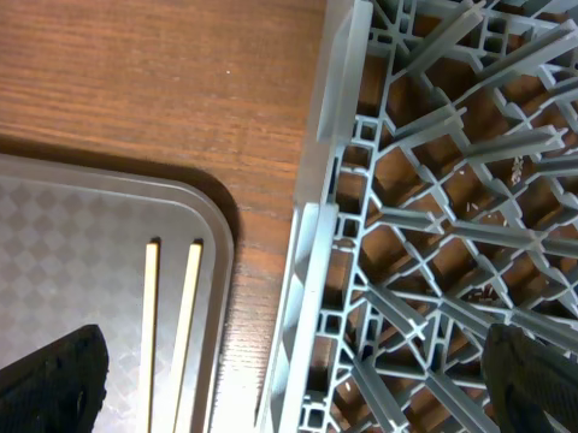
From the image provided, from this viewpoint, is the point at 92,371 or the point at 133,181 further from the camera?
the point at 133,181

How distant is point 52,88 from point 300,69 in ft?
0.560

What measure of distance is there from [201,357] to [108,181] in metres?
0.139

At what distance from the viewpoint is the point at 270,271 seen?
27.8 centimetres

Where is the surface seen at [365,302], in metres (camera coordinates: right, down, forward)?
(0.052, 0.058, 0.266)

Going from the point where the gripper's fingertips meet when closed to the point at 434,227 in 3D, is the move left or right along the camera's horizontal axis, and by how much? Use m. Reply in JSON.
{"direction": "right", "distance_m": 0.071}

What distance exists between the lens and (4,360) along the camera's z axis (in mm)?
268

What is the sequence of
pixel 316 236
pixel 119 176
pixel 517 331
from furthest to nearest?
1. pixel 119 176
2. pixel 316 236
3. pixel 517 331

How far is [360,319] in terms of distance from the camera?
0.271m

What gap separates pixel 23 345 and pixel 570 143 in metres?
0.408

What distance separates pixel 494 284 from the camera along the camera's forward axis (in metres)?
0.270

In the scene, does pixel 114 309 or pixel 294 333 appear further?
pixel 114 309

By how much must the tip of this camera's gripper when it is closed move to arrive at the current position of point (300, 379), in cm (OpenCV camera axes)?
(0.6, 4.1, 8.5)

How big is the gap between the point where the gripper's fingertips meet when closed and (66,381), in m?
0.047

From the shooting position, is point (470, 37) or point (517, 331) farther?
point (470, 37)

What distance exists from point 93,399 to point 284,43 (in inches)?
9.78

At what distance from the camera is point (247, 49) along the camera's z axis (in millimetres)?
271

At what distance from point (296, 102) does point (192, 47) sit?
0.082 m

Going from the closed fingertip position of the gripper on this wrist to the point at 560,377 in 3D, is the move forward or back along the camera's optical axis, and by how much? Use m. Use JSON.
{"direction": "back", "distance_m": 0.025}

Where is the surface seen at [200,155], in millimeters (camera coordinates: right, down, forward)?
(-62, -42, 272)

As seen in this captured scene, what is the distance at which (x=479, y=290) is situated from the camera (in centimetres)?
27.5

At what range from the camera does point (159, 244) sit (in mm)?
271

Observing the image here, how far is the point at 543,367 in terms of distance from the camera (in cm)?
7.4

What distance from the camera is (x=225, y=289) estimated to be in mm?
273

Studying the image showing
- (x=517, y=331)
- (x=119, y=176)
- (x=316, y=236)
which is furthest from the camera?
(x=119, y=176)

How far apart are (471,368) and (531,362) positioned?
9.13 inches

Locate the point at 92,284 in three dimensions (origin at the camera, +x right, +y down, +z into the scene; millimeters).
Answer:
(-137, 47, 270)
